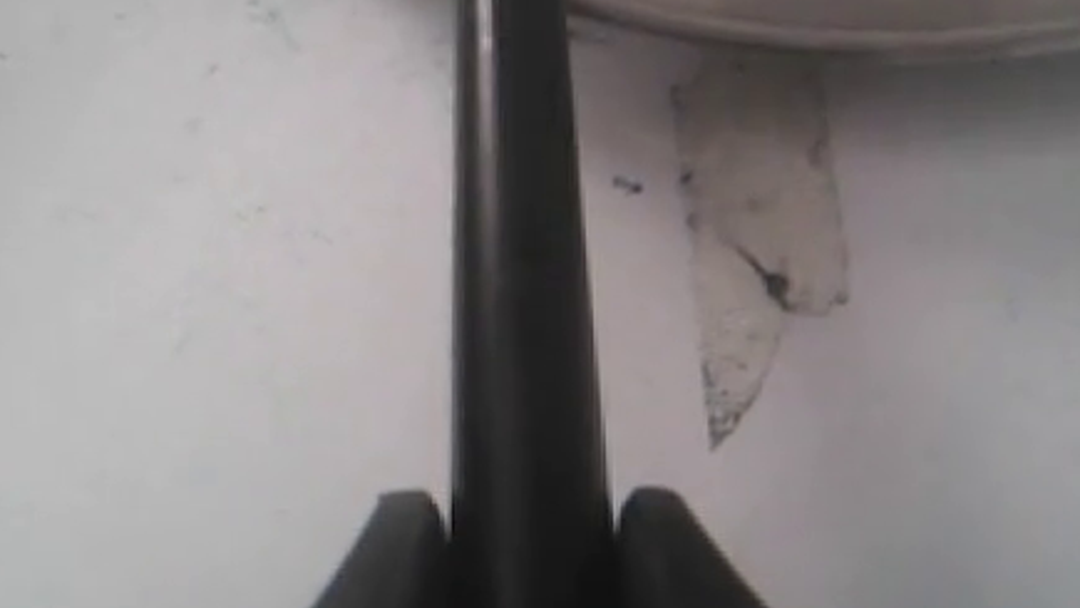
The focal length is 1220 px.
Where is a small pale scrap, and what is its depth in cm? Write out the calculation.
Location: (751, 112)
Edges: (694, 252), (842, 236)
Size in the image = √((842 - 694)² + (252 - 236)²) = 149 px
Actual size ≈ 1.9 cm
Depth = focal length × actual size / size in the image = 1220 × 1.9 / 149 = 15.6 cm
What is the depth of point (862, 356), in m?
0.154
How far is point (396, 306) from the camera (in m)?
0.164
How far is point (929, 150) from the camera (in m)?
0.158
